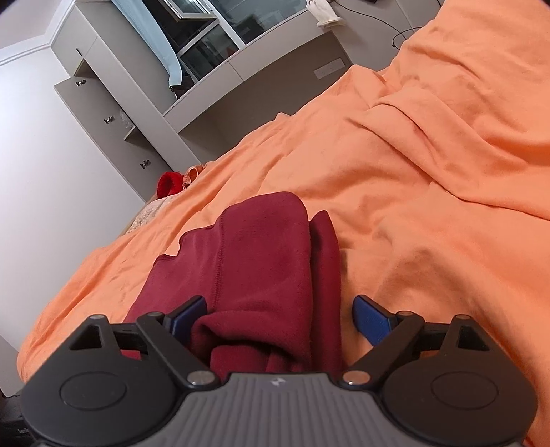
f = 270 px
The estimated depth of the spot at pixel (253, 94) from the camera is 6.8 ft.
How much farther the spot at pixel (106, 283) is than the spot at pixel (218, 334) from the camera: 1.6 ft.
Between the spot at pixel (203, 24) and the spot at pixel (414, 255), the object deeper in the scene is the spot at pixel (203, 24).
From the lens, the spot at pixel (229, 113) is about 7.3 ft away.
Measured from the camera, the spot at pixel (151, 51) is 6.1 ft away.
